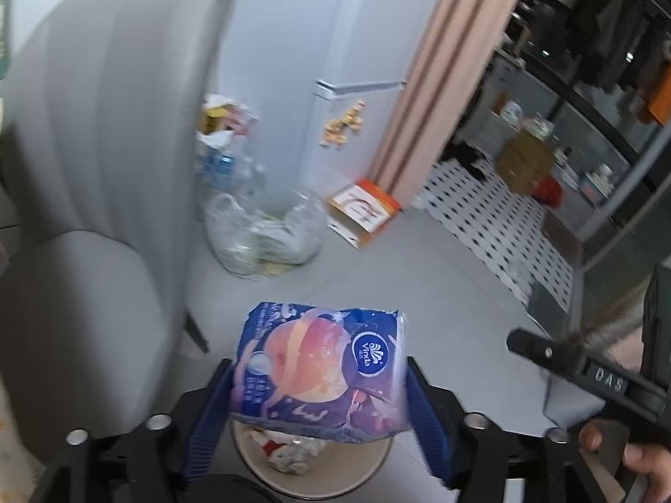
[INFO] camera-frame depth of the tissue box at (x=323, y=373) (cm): 11
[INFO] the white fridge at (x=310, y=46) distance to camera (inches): 24
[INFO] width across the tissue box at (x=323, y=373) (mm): 65
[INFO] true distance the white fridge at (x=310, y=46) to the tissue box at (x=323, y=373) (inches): 32
